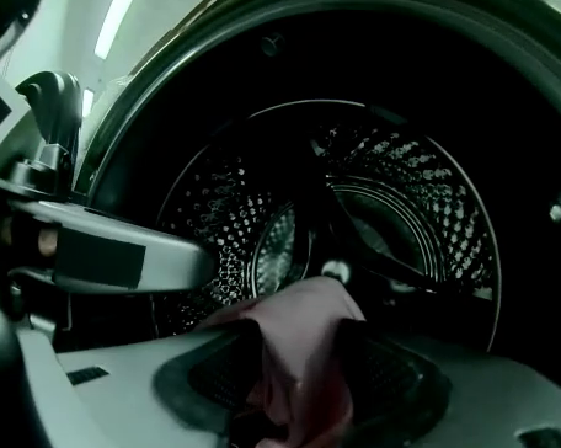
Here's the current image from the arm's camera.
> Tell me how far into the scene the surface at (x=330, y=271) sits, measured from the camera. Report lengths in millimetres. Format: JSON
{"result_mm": 490}
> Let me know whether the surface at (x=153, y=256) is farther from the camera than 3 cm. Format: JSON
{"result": true}
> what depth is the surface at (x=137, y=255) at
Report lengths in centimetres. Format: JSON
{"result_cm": 7.6}
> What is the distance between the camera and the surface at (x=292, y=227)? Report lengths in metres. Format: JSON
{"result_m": 0.523}
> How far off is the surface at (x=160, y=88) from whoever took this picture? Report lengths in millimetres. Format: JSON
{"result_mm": 127}
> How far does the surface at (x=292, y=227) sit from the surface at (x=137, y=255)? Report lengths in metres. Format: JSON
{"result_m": 0.459}
